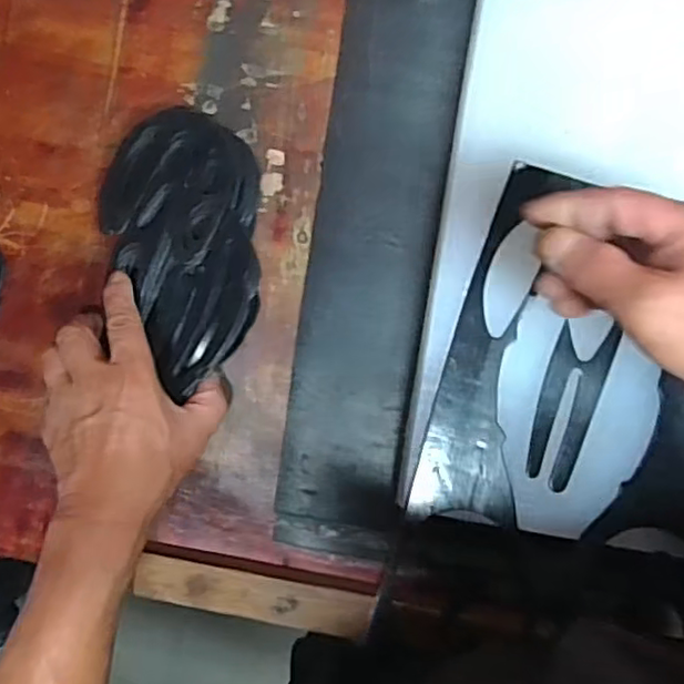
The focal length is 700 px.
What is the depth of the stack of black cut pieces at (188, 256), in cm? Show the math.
Endpoints: (179, 106), (179, 405)
True size: about 21.3 cm
Size in the image = 405 - 106 = 299 px
Depth = focal length * true size / size in the image = 700 * 21.3 / 299 = 49.9 cm
